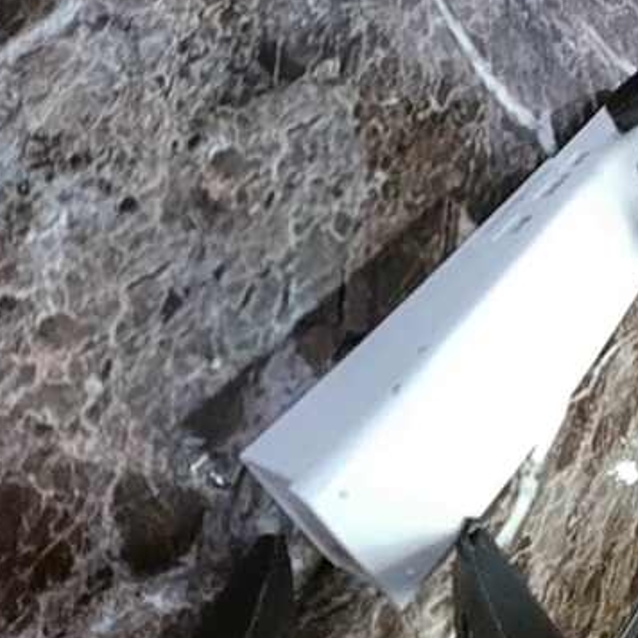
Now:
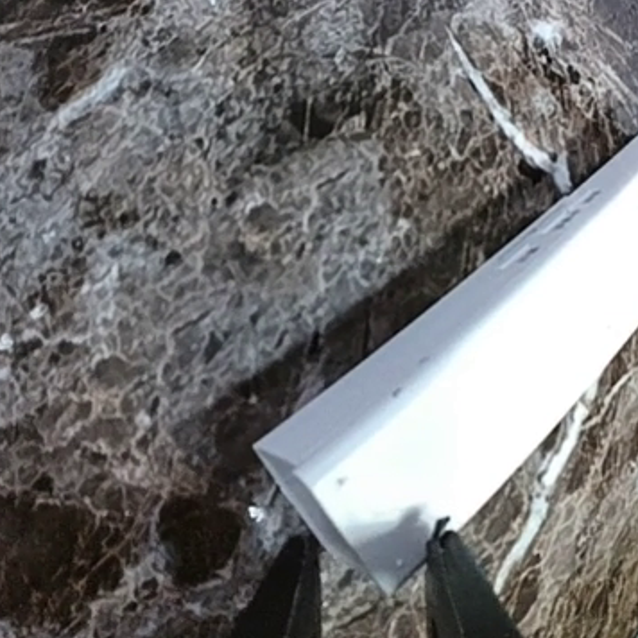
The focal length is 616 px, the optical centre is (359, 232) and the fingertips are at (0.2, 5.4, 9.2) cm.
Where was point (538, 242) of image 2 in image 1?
[530, 210]
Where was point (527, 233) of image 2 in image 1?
[516, 199]
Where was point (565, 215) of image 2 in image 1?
[555, 180]
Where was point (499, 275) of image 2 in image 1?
[492, 248]
